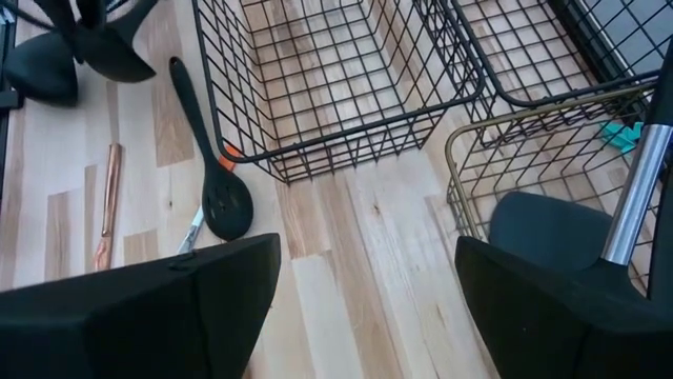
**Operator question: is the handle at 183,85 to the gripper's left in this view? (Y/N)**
Y

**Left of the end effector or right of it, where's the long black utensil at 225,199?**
I'm going with left.

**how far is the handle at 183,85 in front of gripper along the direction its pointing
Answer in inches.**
About 14.1 in, forward only.

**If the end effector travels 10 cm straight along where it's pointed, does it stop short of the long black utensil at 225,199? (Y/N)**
Y

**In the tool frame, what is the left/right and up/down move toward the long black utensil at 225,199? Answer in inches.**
It's 5.2 in left and 3.3 in down in the gripper's frame.

